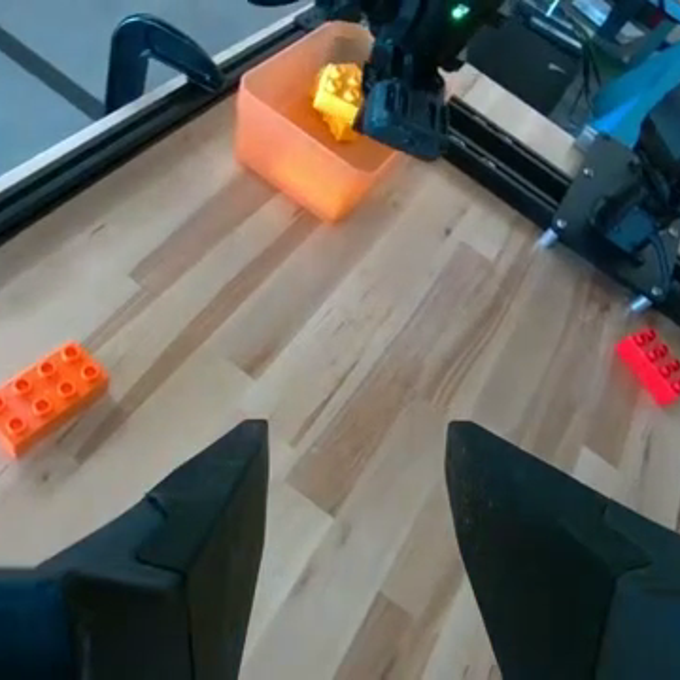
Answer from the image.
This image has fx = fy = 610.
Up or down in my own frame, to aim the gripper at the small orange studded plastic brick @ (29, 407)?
down
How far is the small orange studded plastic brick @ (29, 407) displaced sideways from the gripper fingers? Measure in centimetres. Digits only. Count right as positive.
-16.3
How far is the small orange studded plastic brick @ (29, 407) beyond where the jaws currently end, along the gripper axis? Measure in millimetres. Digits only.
200
